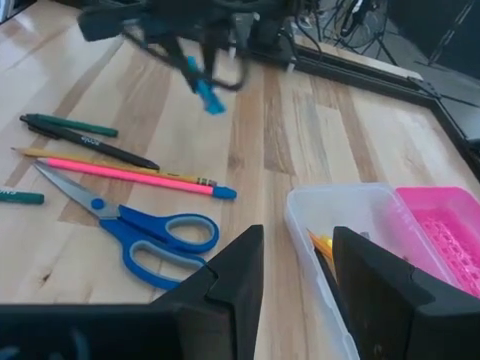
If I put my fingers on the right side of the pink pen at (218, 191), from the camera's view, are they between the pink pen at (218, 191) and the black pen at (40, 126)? no
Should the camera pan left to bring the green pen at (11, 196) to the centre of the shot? yes
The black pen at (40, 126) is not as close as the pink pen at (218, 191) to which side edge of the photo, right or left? right
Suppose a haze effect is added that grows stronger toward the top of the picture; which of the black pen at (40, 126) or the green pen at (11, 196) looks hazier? the black pen
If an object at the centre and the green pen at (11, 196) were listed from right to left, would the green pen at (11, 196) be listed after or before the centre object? after
